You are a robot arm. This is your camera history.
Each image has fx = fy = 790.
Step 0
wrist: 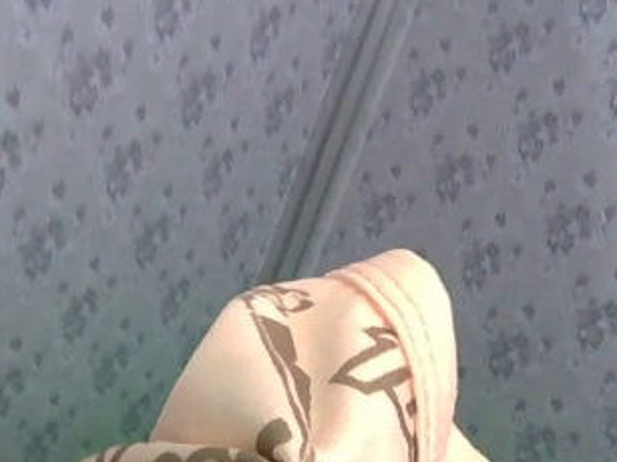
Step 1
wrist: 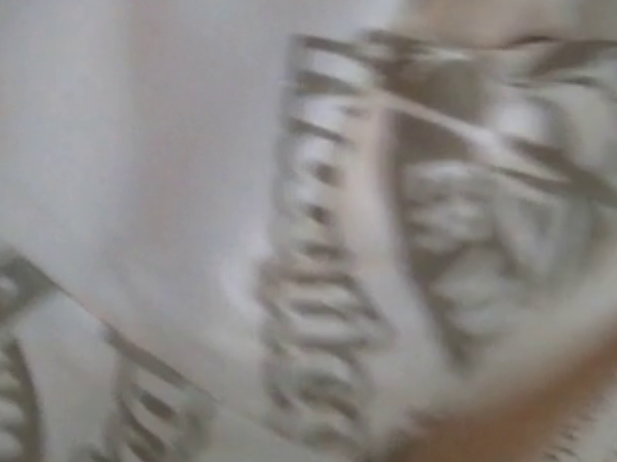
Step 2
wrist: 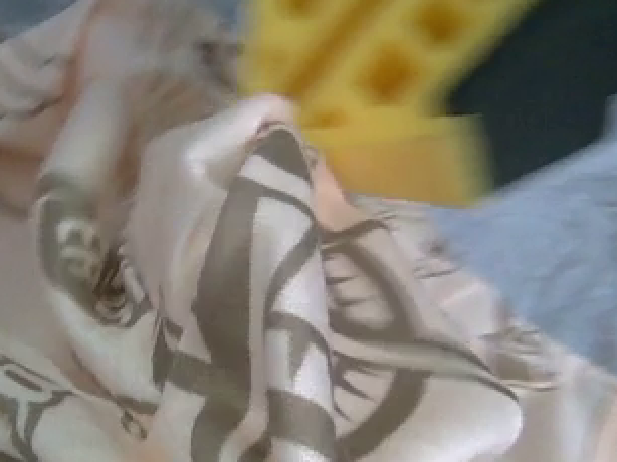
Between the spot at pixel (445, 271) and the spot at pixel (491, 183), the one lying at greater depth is the spot at pixel (445, 271).
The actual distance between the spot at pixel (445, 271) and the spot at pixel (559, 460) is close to seven centimetres.
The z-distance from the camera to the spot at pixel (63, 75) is twenty-two centimetres.
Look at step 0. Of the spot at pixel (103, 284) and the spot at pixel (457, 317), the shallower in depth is the spot at pixel (103, 284).
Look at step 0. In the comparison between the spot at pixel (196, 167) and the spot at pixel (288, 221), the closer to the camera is the spot at pixel (196, 167).
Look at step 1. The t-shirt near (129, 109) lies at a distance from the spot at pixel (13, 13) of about two centimetres.
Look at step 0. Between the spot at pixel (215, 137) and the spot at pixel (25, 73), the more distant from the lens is the spot at pixel (215, 137).
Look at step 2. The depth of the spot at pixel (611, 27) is twelve centimetres.
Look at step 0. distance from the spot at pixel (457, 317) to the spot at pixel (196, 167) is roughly twenty-nine centimetres
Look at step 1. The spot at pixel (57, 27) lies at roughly eleven centimetres from the camera.
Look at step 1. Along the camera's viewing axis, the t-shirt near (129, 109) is eleven centimetres out.
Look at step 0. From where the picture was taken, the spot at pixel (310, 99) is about seventy-seven centimetres away.
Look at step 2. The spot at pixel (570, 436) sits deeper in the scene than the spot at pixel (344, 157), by fourteen centimetres.
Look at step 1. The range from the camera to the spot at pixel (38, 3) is eleven centimetres.
